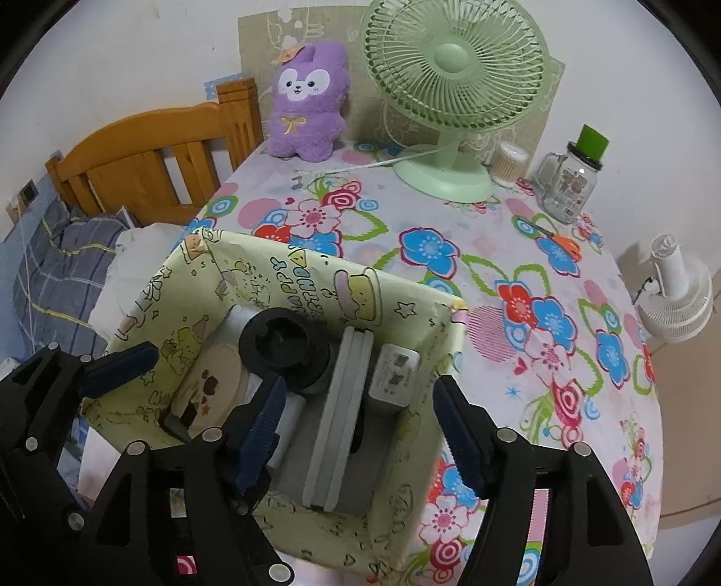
- the long white slab span across: 2.1cm
